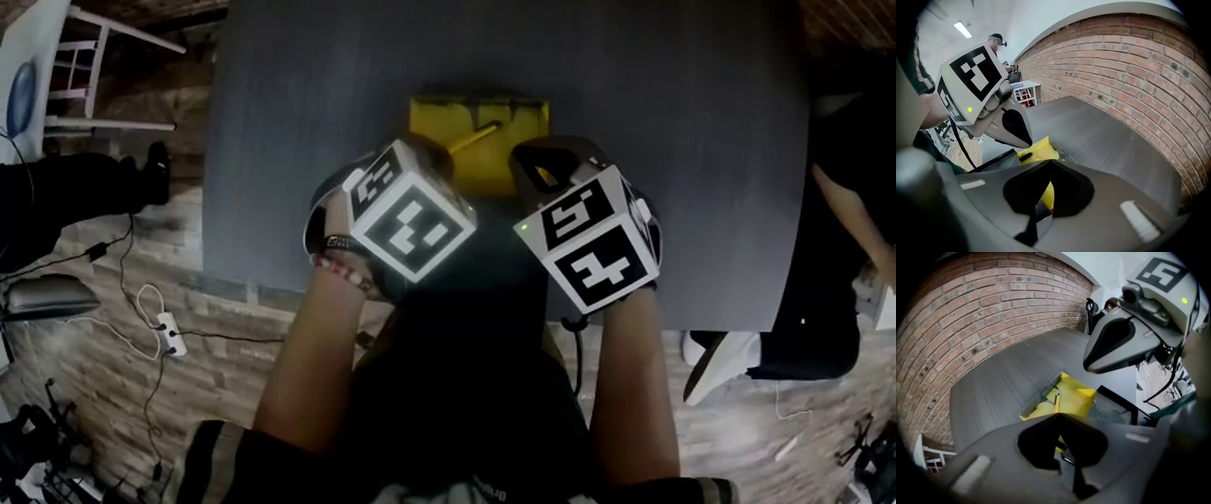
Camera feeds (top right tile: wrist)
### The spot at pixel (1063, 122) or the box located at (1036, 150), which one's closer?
The box located at (1036, 150).

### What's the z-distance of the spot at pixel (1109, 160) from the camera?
23.6 centimetres.

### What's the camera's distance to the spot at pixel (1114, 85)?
36.0 centimetres.

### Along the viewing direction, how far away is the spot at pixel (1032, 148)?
26.6 centimetres.

